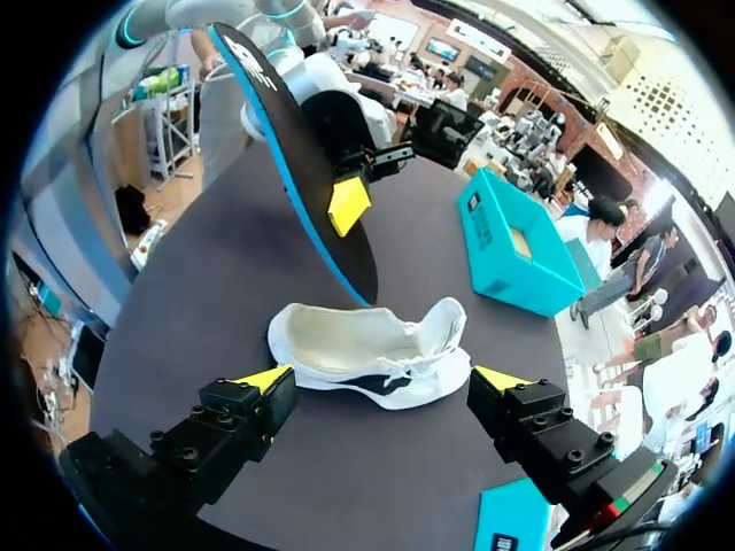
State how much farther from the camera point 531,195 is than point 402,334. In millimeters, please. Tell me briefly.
About 3431 mm further away.
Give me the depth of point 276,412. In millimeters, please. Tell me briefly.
About 79 mm.
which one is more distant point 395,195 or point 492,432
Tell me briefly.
It would be point 395,195.
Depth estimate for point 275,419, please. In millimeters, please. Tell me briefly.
Somewhere near 78 mm.
